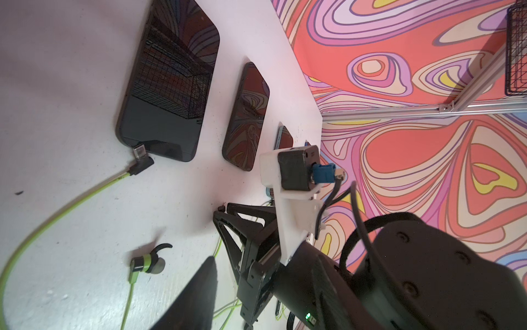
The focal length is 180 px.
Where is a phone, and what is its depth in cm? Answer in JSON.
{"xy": [160, 121], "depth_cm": 16.0}
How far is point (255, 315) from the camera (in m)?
0.169
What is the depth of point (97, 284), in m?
0.131
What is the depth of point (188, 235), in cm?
20.0
